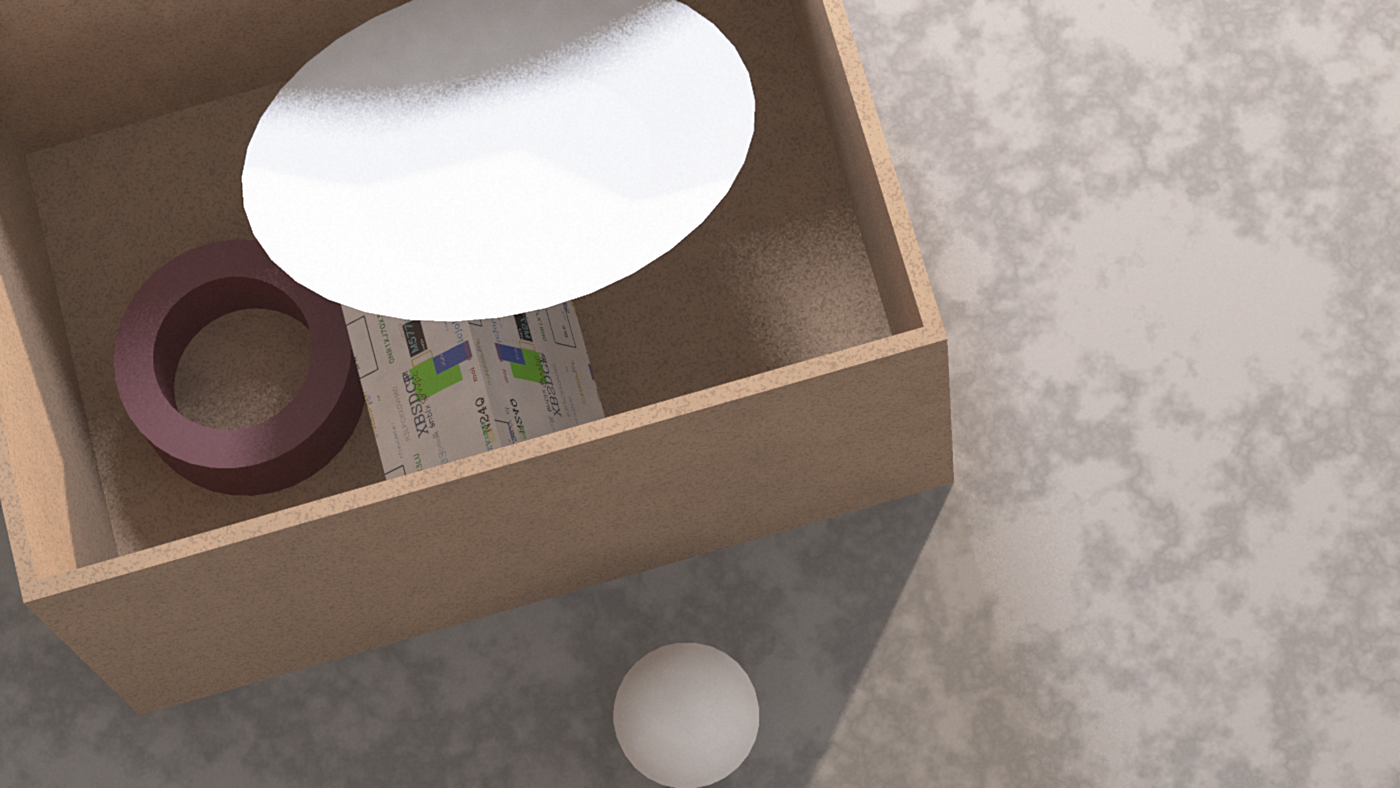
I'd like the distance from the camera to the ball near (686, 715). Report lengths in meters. 1.68
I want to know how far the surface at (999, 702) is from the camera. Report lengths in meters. 1.74
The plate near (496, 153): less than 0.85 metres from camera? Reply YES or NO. NO
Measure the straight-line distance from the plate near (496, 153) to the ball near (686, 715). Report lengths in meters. 0.27
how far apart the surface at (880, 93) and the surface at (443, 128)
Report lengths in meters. 0.24
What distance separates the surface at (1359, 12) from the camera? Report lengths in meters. 1.82
